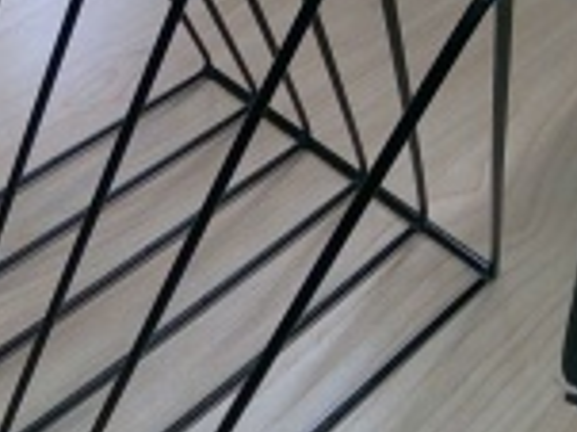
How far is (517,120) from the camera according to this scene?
0.408 m

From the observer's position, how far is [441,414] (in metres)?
0.305

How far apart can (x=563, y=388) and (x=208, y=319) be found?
12.6cm

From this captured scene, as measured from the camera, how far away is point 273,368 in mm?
307

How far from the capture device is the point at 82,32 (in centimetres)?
41.0

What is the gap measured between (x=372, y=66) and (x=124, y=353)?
0.198 metres

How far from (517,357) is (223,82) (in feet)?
0.571

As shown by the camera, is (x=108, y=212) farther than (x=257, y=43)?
No

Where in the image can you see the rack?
[192,227]

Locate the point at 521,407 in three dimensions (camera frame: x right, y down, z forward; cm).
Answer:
(7.7, 6.6, 31.2)

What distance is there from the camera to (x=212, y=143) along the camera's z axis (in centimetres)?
37.3

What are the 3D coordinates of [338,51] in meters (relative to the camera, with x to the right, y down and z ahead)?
(0.022, -0.082, 0.423)

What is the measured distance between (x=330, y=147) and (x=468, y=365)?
0.113m

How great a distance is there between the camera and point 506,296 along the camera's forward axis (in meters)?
0.342

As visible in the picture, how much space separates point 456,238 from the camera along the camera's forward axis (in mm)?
357

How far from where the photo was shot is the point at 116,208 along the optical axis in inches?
13.47
